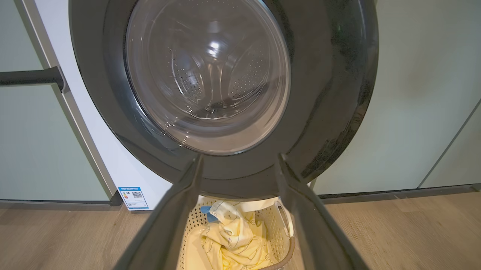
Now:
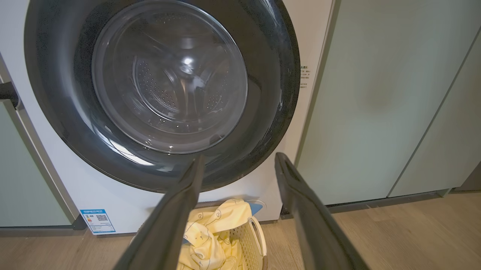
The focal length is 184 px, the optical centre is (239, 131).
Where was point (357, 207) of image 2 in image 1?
[384, 197]
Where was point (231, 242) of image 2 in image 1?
[256, 223]
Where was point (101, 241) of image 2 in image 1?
[135, 216]
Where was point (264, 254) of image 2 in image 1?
[291, 235]
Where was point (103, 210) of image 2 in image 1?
[139, 188]
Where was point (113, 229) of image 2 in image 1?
[146, 206]
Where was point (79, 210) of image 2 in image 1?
[117, 187]
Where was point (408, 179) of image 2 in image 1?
[442, 170]
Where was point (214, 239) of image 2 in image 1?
[242, 218]
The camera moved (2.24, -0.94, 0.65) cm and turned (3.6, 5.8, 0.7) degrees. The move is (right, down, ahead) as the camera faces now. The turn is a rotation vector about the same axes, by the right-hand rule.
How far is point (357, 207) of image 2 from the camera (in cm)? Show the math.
Same point in image 1: (384, 197)
Lens distortion: small
With the camera's turn undone = (384, 197) rotated by (-3.6, -5.8, -0.7) degrees = (360, 204)
Shift in x = 360 - 357 = 3 px, too small to triangulate
Depth by eye: about 71.0 cm
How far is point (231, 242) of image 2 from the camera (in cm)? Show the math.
Same point in image 1: (256, 223)
Lens distortion: small
With the camera's turn undone = (256, 223) rotated by (-3.6, -5.8, -0.7) degrees = (239, 237)
Shift in x = 239 - 231 = 8 px, too small to triangulate
Depth by eye: about 52.6 cm
